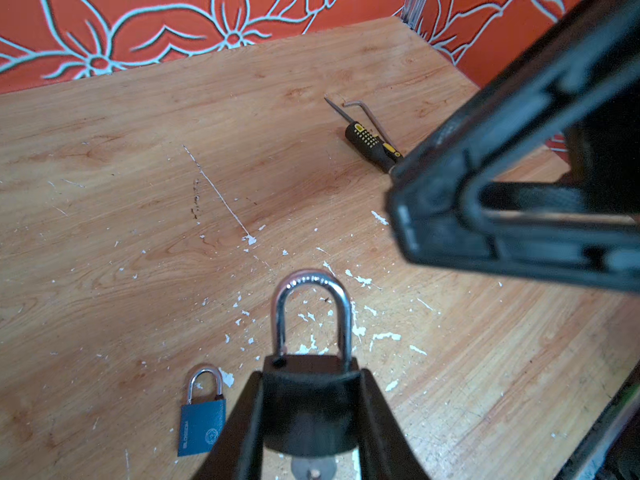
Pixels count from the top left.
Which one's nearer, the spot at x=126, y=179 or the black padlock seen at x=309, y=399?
the black padlock seen at x=309, y=399
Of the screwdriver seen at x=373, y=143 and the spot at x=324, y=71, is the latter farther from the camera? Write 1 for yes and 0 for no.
1
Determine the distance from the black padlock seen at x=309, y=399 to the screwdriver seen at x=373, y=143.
37.5 cm
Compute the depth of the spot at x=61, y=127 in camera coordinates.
35.4 cm
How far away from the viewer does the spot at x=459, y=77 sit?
56.5 cm
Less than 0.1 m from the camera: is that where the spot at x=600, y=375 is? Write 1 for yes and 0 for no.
0
